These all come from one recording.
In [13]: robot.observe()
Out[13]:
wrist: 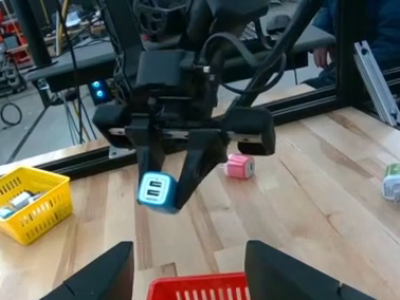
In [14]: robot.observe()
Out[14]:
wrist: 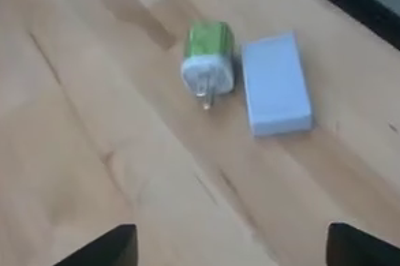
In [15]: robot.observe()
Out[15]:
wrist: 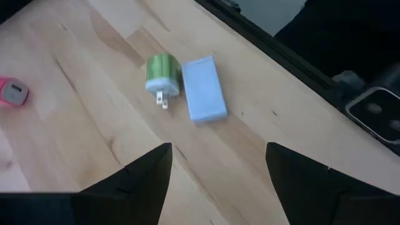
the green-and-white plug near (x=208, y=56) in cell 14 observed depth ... 25.0 cm
